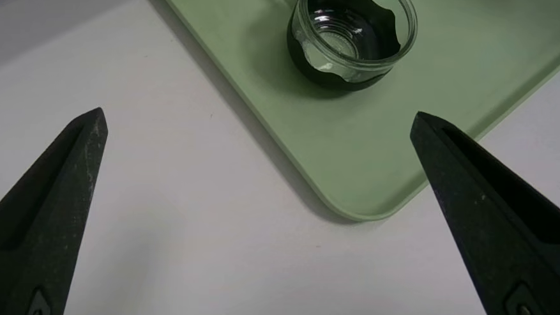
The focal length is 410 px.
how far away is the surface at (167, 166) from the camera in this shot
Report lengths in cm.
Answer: about 24.8 cm
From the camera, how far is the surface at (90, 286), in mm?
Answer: about 216 mm
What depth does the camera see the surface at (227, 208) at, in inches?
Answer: about 9.8 in
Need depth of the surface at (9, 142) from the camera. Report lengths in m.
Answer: about 0.228 m
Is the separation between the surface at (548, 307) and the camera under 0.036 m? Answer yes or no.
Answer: no
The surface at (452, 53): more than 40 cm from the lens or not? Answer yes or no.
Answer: no
